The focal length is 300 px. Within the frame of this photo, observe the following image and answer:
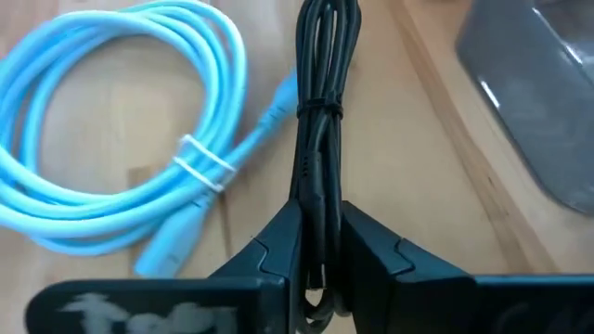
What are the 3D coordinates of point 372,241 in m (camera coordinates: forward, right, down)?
(0.076, 0.020, 0.019)

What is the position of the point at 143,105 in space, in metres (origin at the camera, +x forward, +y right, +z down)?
(0.166, -0.083, -0.033)

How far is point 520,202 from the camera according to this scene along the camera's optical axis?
142mm

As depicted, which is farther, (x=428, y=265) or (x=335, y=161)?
(x=335, y=161)

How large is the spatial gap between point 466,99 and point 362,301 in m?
0.133

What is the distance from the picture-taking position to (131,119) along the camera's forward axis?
0.534ft

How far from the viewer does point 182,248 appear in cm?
12.7

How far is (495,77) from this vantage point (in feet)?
0.496

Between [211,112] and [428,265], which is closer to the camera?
[428,265]

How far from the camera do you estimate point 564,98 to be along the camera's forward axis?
0.118 meters

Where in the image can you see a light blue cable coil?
(111, 121)

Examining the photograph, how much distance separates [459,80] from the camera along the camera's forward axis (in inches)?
6.65

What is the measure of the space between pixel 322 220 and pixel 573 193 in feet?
0.393

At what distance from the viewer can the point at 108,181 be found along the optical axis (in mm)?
150

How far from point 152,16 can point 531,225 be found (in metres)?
0.221

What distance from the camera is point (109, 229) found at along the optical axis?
12.0 centimetres

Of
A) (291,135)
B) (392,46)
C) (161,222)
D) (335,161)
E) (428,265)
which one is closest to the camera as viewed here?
(428,265)

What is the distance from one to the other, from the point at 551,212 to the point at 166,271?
17.5cm
